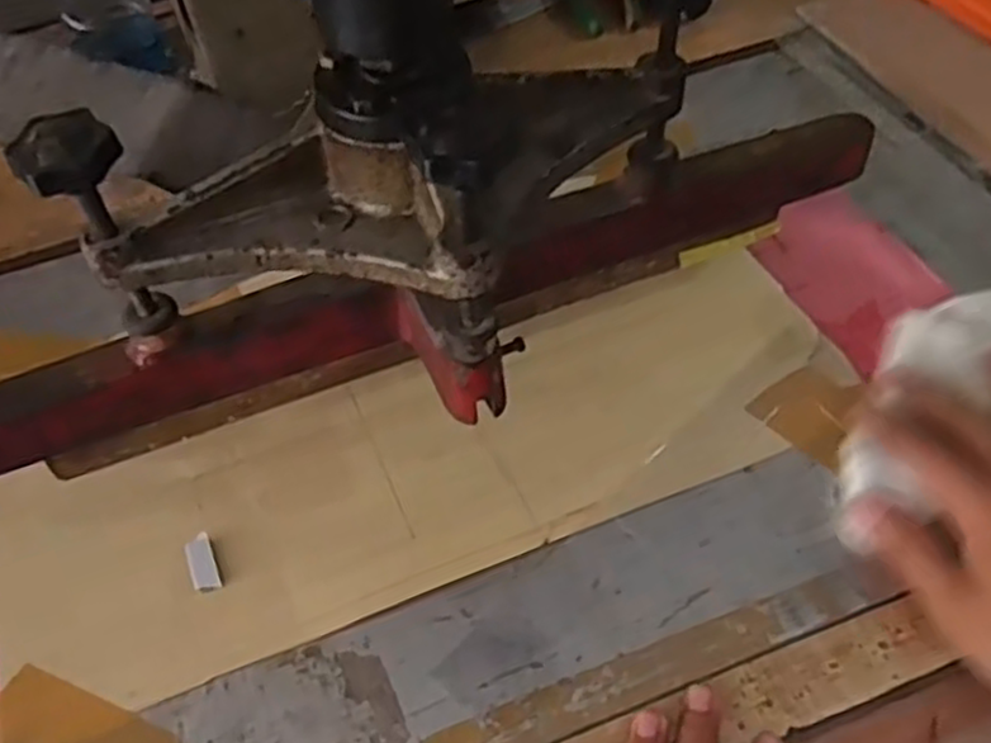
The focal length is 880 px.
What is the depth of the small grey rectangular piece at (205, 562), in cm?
41.5
